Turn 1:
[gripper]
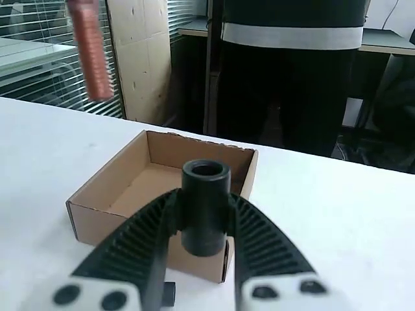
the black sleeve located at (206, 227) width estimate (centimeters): 1.9
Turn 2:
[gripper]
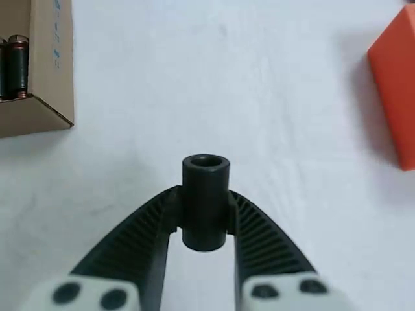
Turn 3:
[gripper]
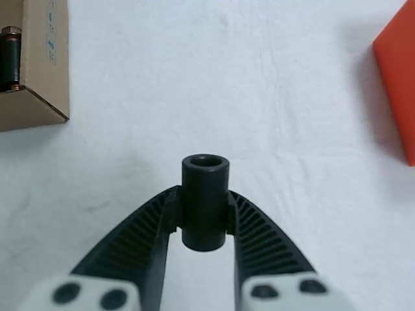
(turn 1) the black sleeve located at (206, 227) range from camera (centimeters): 12.7
